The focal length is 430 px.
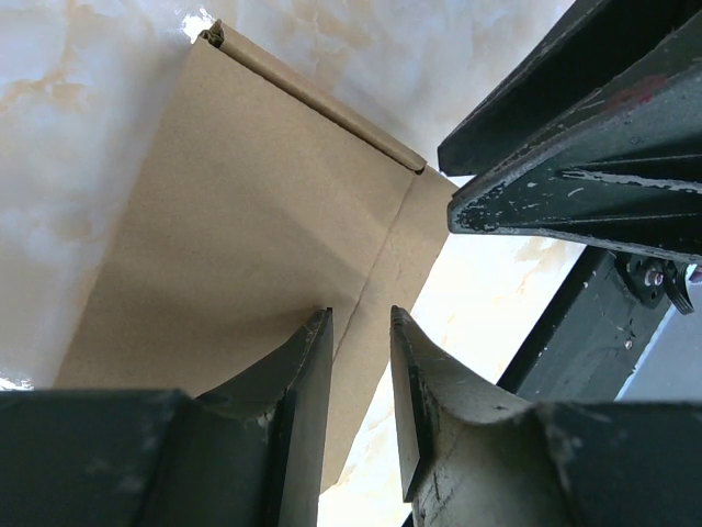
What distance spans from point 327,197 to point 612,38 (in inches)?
3.60

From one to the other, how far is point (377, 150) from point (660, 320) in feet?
1.038

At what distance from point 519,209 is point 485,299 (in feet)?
0.380

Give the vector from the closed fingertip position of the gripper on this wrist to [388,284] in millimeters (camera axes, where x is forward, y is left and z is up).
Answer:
(12, -11, 11)

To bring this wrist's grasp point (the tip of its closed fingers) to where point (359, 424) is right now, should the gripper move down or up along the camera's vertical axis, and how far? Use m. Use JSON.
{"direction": "down", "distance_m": 0.047}

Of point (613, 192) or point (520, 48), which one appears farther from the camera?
point (520, 48)

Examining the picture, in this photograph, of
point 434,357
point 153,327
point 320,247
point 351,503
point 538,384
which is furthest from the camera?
point 538,384

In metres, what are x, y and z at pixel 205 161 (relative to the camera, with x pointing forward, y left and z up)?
(0.116, 0.041, 0.028)

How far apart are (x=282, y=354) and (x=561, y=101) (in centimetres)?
11.1

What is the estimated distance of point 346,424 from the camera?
17.1cm

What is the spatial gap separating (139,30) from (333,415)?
144mm

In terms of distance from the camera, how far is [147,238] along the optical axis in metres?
0.114

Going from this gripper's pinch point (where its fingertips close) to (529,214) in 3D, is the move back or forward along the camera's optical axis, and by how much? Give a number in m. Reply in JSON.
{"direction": "back", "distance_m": 0.023}

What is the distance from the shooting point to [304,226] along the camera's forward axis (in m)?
0.136

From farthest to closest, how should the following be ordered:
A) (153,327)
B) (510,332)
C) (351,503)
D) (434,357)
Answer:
1. (510,332)
2. (351,503)
3. (153,327)
4. (434,357)

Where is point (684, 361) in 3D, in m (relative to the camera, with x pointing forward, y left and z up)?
(0.389, -0.301, -0.089)

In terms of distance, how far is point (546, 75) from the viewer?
0.124 metres

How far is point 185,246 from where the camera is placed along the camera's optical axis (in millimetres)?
119

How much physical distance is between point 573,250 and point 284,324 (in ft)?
0.663

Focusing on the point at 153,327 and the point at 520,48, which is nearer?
the point at 153,327

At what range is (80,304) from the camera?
0.133 m

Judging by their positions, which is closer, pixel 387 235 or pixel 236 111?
pixel 236 111

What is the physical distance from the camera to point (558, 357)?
0.283 meters

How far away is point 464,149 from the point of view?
0.146 meters

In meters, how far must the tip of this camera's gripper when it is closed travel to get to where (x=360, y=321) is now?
0.010

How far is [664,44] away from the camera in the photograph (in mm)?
90

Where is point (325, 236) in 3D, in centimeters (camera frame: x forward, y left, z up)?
(14.1, 1.0, 0.9)
